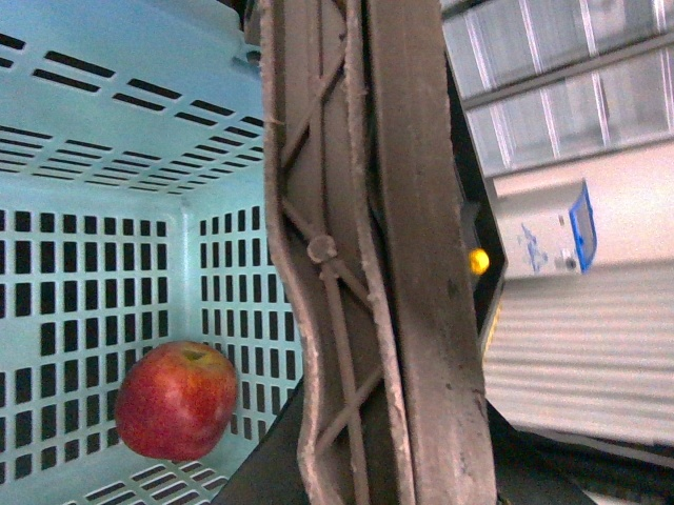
does the spot at pixel 139,430 sit closer to the lens than the spot at pixel 167,47 does
A: Yes B: No
B
does the spot at pixel 159,307 sit closer to the lens than the red apple at 176,400 does
A: No B: Yes
A
What's the camera's distance to the spot at pixel 57,246?
A: 0.135 meters B: 0.569 meters C: 0.277 meters
C
need distance the spot at pixel 139,430 to the red apple at 176,400
A: 0.019 meters B: 0.033 meters
B
Estimate the distance from the camera to the spot at pixel 211,406.
A: 0.549 meters B: 1.983 meters C: 0.289 meters D: 1.043 meters
C
